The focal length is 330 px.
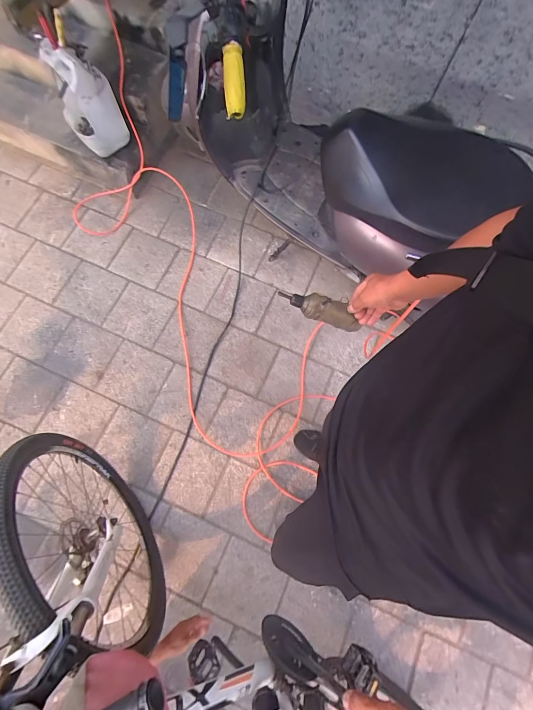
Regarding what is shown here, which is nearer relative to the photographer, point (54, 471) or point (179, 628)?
point (179, 628)

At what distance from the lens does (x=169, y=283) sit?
145.6cm

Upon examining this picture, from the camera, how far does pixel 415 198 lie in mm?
850

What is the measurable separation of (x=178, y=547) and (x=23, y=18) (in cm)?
194.3

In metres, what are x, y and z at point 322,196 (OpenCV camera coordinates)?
(0.223, -0.628, 1.292)

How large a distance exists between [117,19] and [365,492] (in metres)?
1.84

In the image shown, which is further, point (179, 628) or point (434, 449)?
point (179, 628)

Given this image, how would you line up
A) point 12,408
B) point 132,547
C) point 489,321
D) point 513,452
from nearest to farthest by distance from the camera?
point 513,452, point 489,321, point 132,547, point 12,408

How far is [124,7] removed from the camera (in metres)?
1.22

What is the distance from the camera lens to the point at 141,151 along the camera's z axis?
1413mm

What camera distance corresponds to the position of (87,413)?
1.30 metres

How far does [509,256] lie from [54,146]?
1.82 m

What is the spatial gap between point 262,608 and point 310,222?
1414mm

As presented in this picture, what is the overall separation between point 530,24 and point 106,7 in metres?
1.48

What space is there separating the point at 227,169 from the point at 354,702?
5.026 ft

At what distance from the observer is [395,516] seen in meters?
0.32

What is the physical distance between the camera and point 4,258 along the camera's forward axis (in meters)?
1.44

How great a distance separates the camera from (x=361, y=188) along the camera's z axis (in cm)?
89.7

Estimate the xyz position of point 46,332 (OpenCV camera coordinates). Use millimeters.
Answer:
(-923, -95, 1371)

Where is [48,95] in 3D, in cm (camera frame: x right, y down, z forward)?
(-99.2, -117.9, 148.3)

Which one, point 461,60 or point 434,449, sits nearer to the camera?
point 434,449

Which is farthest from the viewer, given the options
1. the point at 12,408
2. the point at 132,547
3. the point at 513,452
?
the point at 12,408

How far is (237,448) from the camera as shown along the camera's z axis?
4.217 ft
